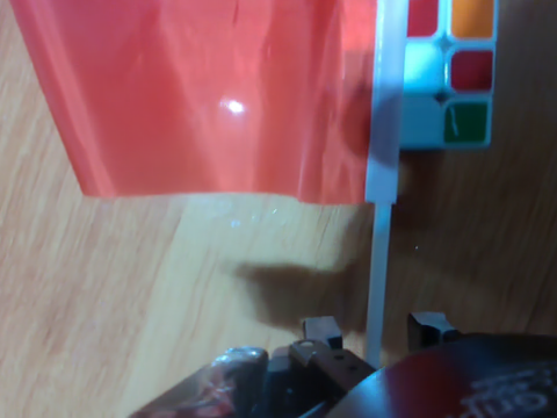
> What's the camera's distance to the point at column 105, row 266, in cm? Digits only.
25.6
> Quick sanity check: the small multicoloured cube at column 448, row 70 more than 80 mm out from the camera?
yes
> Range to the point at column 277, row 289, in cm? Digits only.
25.8
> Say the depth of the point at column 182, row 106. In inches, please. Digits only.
9.4
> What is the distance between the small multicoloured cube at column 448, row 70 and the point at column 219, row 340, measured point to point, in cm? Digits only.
16.5
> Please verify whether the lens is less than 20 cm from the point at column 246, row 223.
no
